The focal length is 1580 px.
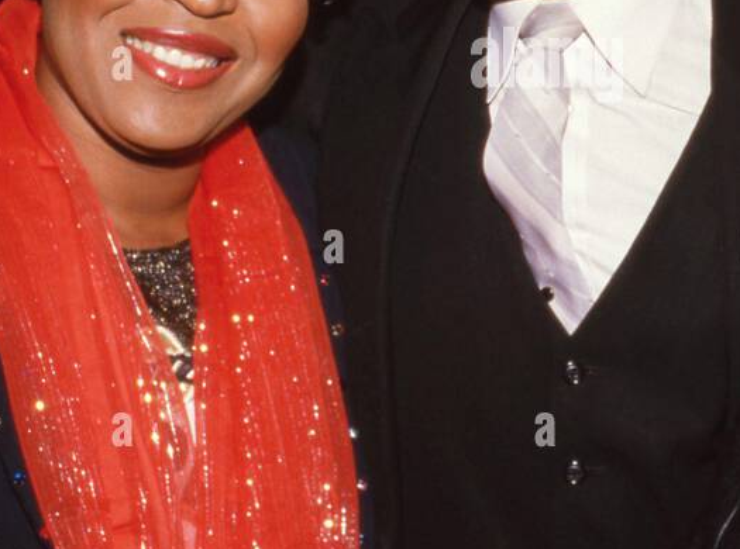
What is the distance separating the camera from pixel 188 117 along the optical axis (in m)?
1.83

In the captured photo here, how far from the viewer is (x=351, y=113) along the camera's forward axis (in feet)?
7.04

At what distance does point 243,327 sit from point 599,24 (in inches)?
23.4

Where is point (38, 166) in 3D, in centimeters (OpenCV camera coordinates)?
(-38, -13, 188)

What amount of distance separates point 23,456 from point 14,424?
37mm

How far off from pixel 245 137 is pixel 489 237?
36 centimetres

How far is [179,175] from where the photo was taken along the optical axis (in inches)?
79.0

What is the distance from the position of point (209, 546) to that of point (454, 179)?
0.54 m

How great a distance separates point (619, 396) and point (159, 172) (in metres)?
0.63

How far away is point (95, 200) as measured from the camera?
6.26ft

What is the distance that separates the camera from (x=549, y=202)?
1.99 meters

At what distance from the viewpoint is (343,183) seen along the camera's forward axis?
82.7 inches

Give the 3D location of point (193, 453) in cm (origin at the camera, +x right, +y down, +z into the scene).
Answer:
(-20, 21, 189)

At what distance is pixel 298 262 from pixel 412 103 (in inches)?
10.0

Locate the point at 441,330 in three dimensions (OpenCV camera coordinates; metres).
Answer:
(0.09, 0.07, 1.98)

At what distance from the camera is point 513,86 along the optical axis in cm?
206

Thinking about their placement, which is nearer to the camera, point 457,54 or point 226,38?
point 226,38

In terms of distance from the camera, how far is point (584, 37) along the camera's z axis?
202 centimetres

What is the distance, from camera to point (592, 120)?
2004 mm
